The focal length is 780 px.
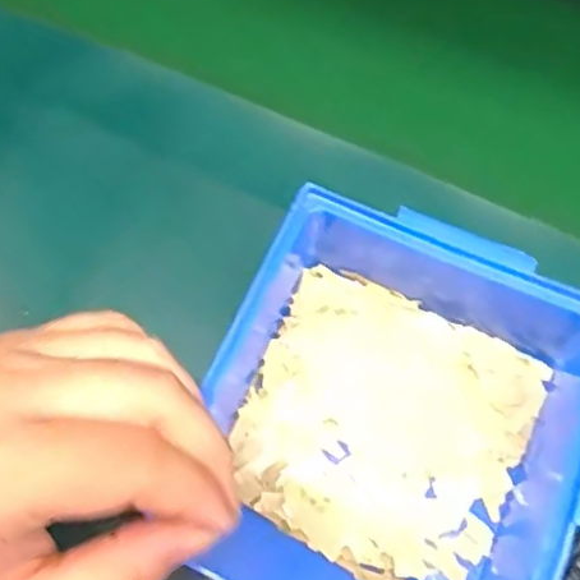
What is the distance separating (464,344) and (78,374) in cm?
16.8

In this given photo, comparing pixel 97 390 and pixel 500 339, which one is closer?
pixel 97 390

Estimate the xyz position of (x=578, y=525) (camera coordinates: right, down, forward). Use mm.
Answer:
(85, 70, 243)

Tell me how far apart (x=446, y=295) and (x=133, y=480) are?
17.3cm

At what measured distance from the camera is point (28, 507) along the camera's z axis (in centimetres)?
18.1

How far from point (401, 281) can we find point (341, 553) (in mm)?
109

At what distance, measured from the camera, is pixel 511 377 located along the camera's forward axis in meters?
0.315

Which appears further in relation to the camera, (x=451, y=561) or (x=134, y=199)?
(x=134, y=199)

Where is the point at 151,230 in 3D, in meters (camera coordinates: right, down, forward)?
(-0.067, -0.029, 0.372)

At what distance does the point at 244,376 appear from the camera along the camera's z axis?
12.30 inches

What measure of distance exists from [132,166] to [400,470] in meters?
0.186

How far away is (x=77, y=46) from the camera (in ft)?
1.231

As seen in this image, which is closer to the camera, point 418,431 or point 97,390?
point 97,390

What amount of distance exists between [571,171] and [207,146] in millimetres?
177

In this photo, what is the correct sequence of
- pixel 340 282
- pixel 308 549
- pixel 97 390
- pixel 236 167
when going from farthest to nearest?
1. pixel 236 167
2. pixel 340 282
3. pixel 308 549
4. pixel 97 390

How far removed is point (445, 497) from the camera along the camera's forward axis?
0.305 meters

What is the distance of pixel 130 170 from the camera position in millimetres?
371

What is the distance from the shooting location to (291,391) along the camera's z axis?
312 millimetres

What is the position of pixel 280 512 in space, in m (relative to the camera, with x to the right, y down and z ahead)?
(-0.004, 0.083, 0.298)

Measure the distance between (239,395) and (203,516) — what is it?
10.6 cm

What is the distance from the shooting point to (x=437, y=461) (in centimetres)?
30.7

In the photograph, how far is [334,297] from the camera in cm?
32.4

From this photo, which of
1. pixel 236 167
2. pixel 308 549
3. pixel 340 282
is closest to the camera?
pixel 308 549
